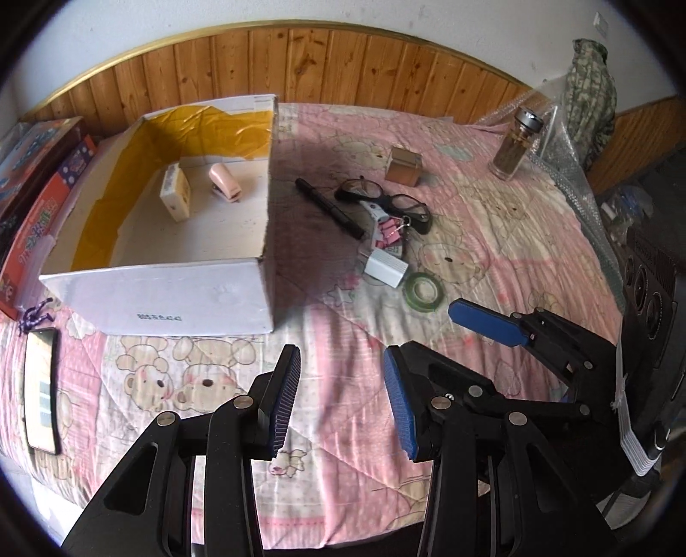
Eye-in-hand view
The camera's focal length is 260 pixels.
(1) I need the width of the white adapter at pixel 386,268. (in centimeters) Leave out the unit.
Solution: 4.3
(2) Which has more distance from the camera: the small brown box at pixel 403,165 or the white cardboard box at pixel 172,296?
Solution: small brown box
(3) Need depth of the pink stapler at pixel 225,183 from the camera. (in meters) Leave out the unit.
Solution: 0.317
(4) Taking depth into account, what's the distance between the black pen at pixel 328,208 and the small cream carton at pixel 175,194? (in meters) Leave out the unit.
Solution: 0.204
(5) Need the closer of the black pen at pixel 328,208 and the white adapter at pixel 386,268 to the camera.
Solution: white adapter
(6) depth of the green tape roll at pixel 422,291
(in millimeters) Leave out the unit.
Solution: 301
